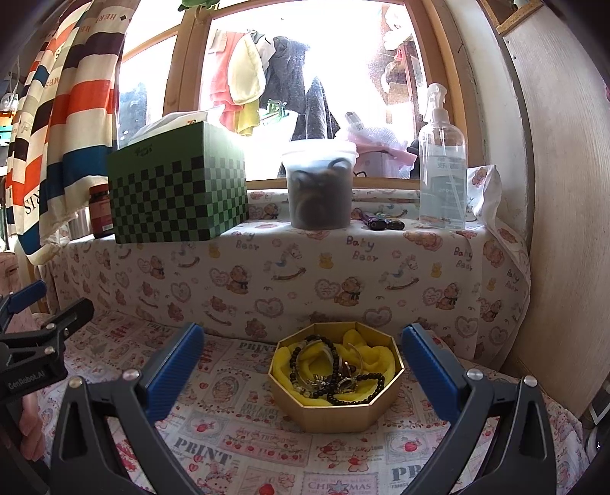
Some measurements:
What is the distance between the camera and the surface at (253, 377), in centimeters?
22.5 cm.
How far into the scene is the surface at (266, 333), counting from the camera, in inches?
11.7 in.
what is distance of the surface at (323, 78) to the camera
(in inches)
24.7 in.
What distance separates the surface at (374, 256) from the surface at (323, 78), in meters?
0.722 m.
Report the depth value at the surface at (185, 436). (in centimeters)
14.0 cm.
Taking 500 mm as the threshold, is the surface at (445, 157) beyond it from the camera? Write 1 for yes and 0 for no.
0
